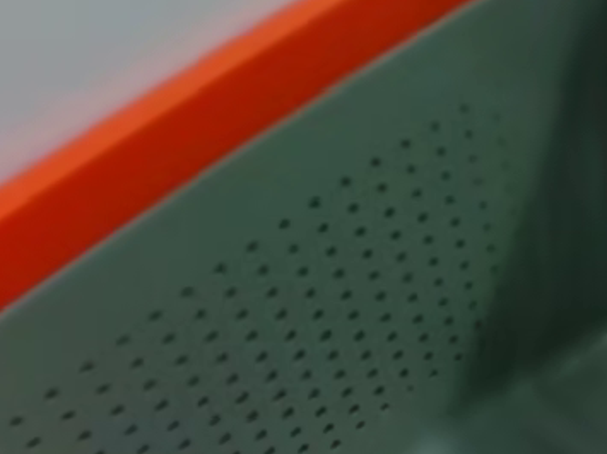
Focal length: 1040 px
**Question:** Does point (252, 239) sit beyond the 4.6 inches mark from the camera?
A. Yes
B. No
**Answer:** A

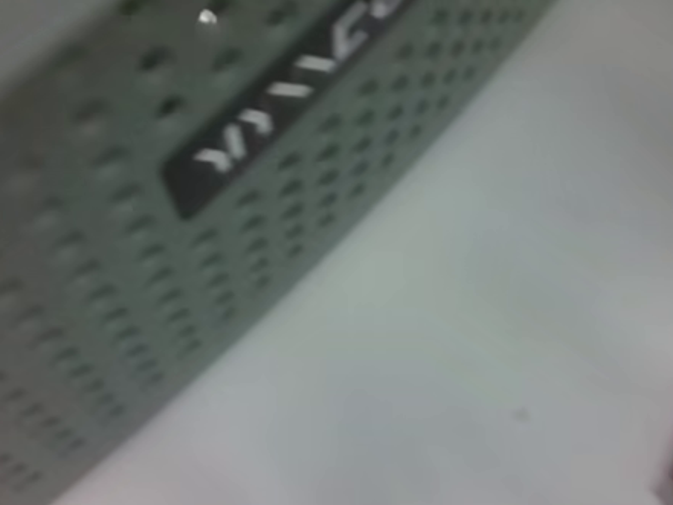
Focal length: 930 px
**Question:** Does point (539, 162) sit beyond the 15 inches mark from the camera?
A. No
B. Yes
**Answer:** A

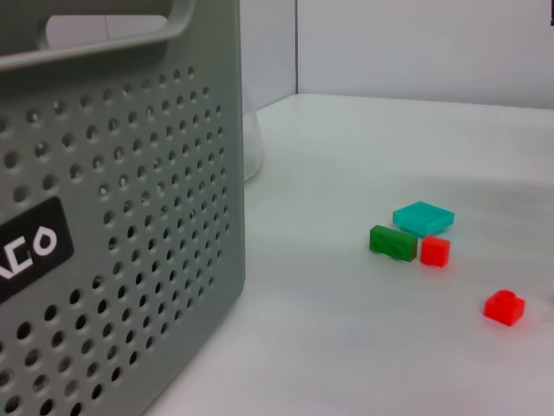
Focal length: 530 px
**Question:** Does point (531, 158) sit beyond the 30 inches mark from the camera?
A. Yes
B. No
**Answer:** B

